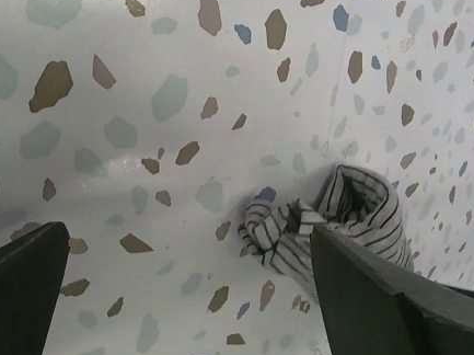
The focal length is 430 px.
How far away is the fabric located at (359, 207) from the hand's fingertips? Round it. roughly 15 centimetres
